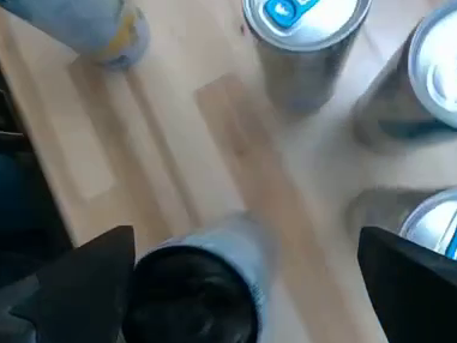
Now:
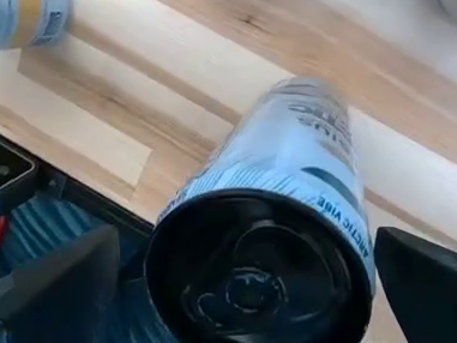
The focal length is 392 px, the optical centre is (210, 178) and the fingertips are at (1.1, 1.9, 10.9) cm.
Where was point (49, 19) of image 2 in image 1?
[119, 57]
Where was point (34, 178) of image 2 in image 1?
[13, 140]
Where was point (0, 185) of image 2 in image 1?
out of view
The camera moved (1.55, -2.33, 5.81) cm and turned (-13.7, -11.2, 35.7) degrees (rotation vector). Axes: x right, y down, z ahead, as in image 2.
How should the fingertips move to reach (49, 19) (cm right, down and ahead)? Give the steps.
Match in image 1: (119, 57)
Lens distortion: small
Corrected for the turn = (119, 57) rotated by (13.7, 11.2, -35.7) degrees = (104, 18)
Disparity in x = 104 - 49 = 55 px
Pixels from centre = 104 - 210 = -106 px
Depth = (focal length * move right - pixels from centre * move ahead) / disparity = (392 * 1.55 - (-106) * 5.81) / 55 = (607.6 - (-615.86)) / 55 = 1223.46 / 55 = 22.2 cm
Right of the camera = (x - centre x) * depth / focal length = (49 - 210) * 22.2 / 392 = -9.1 cm
Down from the camera = (y - centre y) * depth / focal length = (19 - 178) * 22.2 / 392 = -9.0 cm
Offset = (right, down, depth) - fingertips = (-9.1, -9.0, 22.2) - (1.1, 1.9, 10.9) = (-10.2, -10.9, 11.3) cm
Would the fingertips close on that exact spot? no
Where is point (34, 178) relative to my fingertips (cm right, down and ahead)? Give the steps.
Match in image 1: (13, 140)
Lens distortion: small
Corrected for the turn = (13, 140) rotated by (13.7, 11.2, -35.7) degrees = (82, 149)
Disparity in x = 82 - 34 = 48 px
Pixels from centre = 82 - 210 = -128 px
Depth = (focal length * move right - pixels from centre * move ahead) / disparity = (392 * 1.55 - (-128) * 5.81) / 48 = (607.6 - (-743.68)) / 48 = 1351.28 / 48 = 28.2 cm
Right of the camera = (x - centre x) * depth / focal length = (34 - 210) * 28.2 / 392 = -12.7 cm
Down from the camera = (y - centre y) * depth / focal length = (178 - 178) * 28.2 / 392 = 0.0 cm
Offset = (right, down, depth) - fingertips = (-12.7, 0.0, 28.2) - (1.1, 1.9, 10.9) = (-13.8, -1.9, 17.3) cm
Would the fingertips close on that exact spot? no
